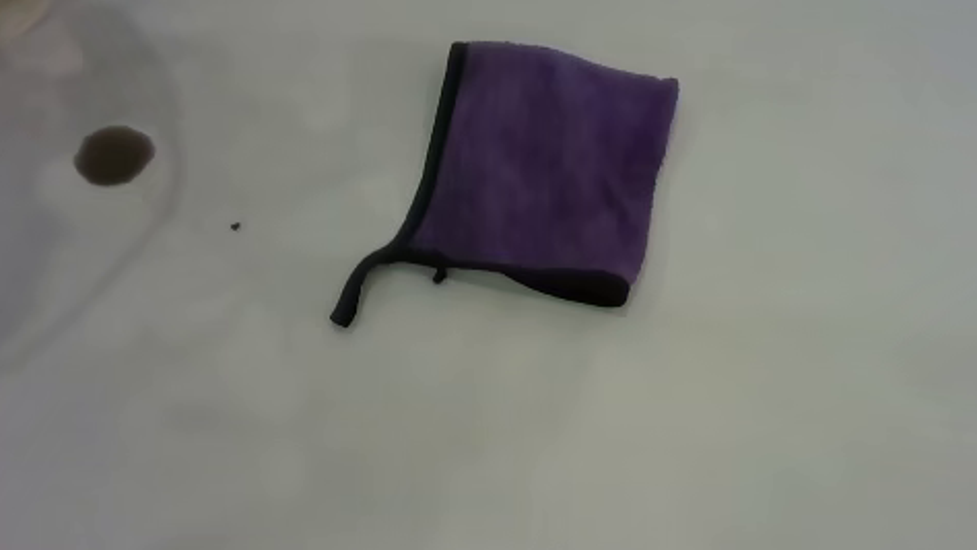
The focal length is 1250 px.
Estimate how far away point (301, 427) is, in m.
0.52
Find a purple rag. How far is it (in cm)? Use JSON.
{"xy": [551, 139], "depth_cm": 58.0}
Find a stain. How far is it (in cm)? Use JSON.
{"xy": [112, 155], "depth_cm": 58.7}
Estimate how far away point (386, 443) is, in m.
0.51
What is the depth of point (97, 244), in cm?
56.2
